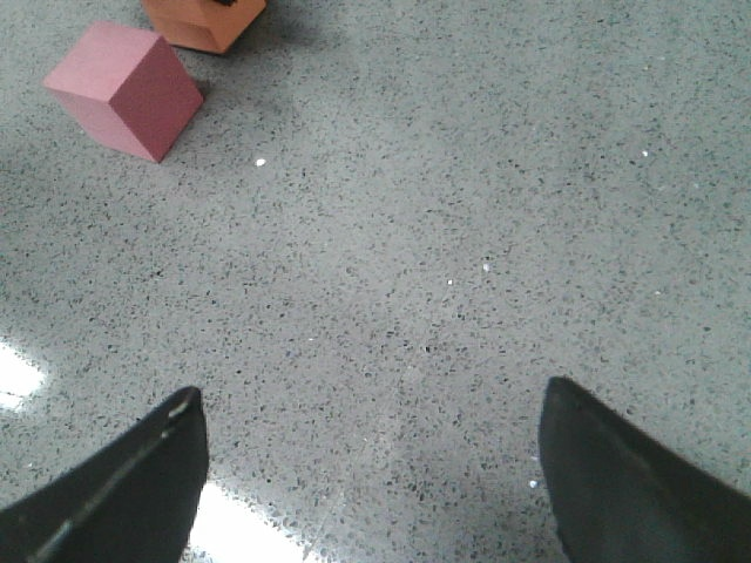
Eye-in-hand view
Q: How far away along the pointing direction is the pink-red cube at pixel <123, 85> from the gripper fingertips, in centimetres? Leave out the unit.
A: 26.9
Q: According to the camera on the gripper, do we move up or down to point at the pink-red cube at pixel <123, 85>?
A: up
Q: How far left or right of the fingertips is the pink-red cube at pixel <123, 85>, in centimetres?
A: 15.5 to the left
